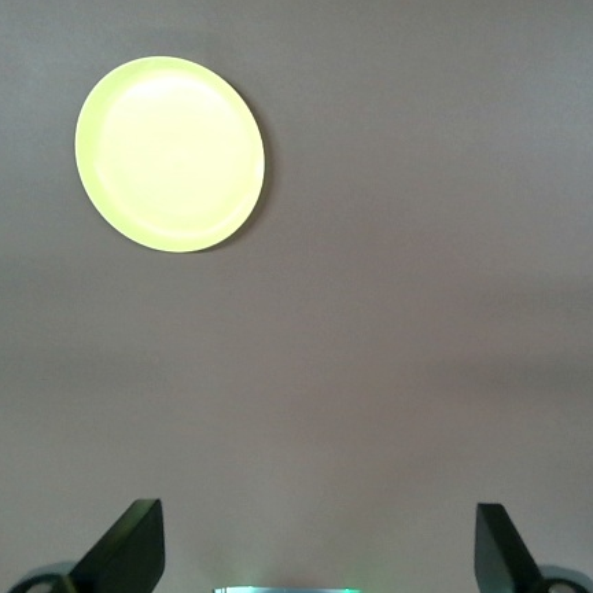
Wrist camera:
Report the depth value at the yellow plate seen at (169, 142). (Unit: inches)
20.8 inches

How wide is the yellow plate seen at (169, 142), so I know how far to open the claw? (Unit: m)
0.186 meters

